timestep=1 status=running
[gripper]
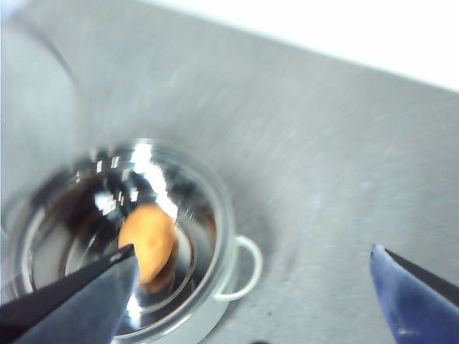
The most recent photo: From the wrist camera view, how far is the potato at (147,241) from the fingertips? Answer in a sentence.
The distance separating the potato at (147,241) from the fingertips is 11.8 inches.

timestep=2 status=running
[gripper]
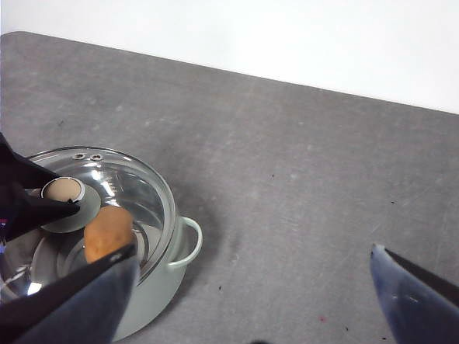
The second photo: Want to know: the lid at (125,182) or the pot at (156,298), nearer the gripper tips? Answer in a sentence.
Of the lid at (125,182) and the pot at (156,298), the manipulator's fingertips sit nearer to the pot.

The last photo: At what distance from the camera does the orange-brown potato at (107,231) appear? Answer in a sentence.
The camera sees the orange-brown potato at (107,231) at a depth of 18.3 inches.

